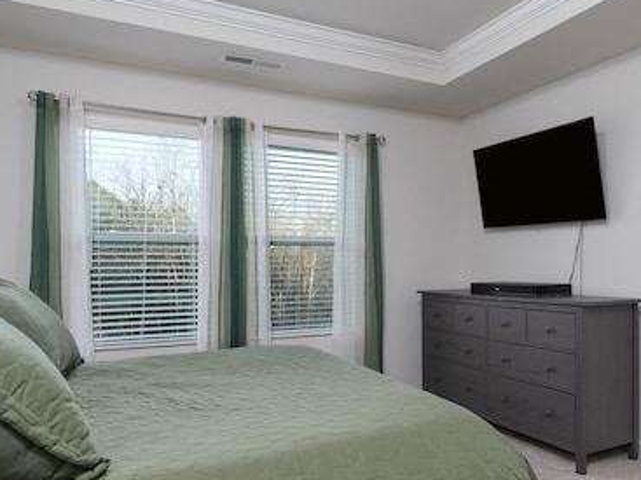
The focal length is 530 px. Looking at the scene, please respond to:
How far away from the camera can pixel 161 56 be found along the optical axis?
3361 millimetres

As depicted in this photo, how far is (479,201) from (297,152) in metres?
1.52

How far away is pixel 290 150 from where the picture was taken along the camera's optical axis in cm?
392

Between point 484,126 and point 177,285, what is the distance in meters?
2.65

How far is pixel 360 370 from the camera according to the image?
206cm

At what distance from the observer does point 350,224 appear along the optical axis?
3989mm

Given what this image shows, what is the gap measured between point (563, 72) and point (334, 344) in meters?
2.44

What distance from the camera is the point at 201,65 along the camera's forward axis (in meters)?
3.48

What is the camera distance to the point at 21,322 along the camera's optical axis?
1831mm

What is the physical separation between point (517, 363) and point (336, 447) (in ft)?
7.11

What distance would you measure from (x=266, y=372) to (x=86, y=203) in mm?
1864

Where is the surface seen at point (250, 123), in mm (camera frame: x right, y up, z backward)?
(-466, 802, -3794)

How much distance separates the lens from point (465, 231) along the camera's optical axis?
4437 mm

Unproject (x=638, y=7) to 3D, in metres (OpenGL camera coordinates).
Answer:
(1.57, 1.14, -2.52)

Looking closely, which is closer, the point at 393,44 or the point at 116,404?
the point at 116,404

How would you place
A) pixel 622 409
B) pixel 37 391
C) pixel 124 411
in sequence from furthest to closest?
pixel 622 409 > pixel 124 411 > pixel 37 391

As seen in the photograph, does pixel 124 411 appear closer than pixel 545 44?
Yes

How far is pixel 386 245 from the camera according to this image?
4184 mm

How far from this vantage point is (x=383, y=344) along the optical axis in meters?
4.02

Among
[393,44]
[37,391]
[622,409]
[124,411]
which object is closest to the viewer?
[37,391]

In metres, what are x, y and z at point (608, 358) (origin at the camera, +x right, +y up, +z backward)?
(1.59, -0.65, -2.75)

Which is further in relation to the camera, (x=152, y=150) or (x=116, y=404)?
(x=152, y=150)

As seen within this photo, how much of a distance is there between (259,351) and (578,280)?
213 centimetres
